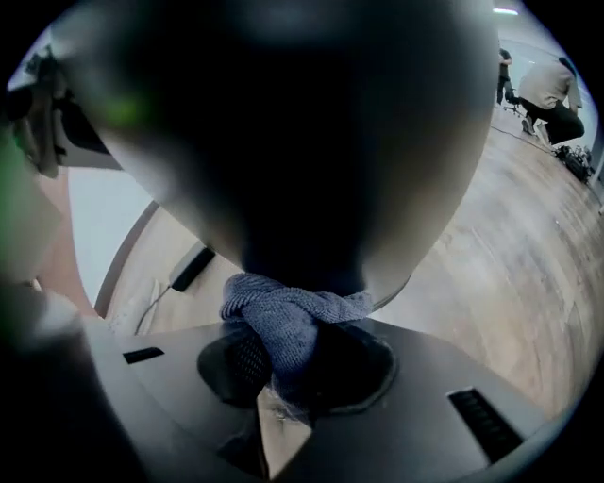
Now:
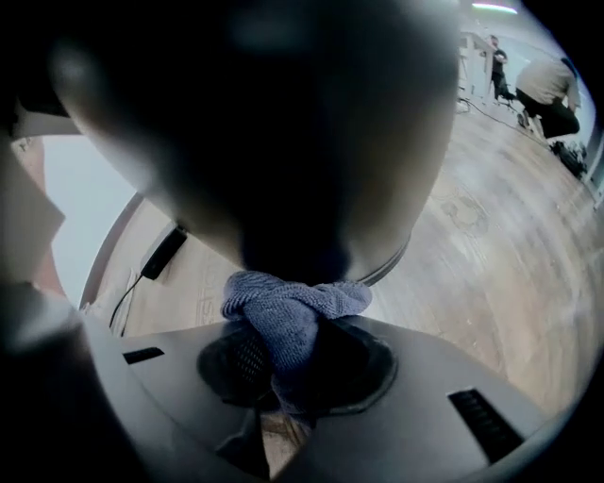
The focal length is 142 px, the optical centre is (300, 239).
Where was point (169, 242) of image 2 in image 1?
[199, 259]
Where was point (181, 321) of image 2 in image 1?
hidden
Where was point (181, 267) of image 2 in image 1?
[213, 282]
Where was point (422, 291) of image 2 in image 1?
[417, 308]
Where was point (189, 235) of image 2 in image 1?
[217, 253]
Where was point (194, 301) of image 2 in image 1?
hidden
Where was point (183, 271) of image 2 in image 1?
[215, 286]
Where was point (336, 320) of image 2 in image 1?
on the gripper
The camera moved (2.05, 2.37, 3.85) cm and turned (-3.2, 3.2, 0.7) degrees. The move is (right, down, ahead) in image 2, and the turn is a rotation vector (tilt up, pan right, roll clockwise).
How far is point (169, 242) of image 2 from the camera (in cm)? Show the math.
In image 1: (199, 259)
Lens distortion: too large to triangulate
Depth by eye ≈ 20.4 cm
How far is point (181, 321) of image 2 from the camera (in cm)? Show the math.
In image 1: hidden, so can't triangulate
Depth by eye ≈ 13.9 cm
